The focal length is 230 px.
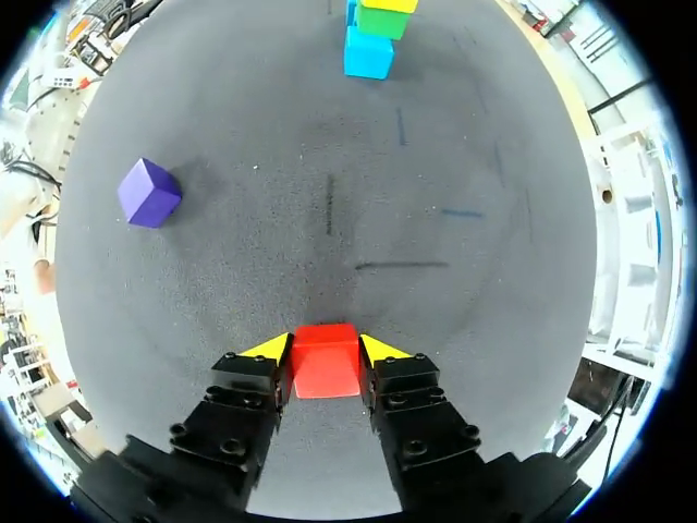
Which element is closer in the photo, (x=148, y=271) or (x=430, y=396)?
(x=430, y=396)

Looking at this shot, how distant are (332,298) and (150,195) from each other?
12.3 centimetres

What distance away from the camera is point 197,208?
12.7 cm

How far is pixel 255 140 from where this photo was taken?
0.128 meters

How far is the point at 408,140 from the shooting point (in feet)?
0.432

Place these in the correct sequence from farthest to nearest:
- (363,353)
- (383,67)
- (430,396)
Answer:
(383,67)
(363,353)
(430,396)

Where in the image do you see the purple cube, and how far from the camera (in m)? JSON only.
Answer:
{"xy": [148, 192], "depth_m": 0.096}

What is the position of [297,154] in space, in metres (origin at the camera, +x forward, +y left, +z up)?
(0.129, 0.021, 0.060)

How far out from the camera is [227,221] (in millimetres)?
128

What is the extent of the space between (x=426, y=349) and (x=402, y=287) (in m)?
0.047

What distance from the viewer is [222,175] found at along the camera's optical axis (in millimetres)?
128

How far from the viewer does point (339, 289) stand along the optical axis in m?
0.131

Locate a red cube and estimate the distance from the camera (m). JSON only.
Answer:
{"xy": [326, 362], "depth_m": 0.094}

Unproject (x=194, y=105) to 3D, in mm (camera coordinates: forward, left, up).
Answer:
(126, 108, 115)

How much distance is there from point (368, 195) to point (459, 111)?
0.108 m

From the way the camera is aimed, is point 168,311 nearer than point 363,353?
No

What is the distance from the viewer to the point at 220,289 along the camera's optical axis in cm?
12.8

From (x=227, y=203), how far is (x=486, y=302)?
18.5cm

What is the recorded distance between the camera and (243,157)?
0.420 ft
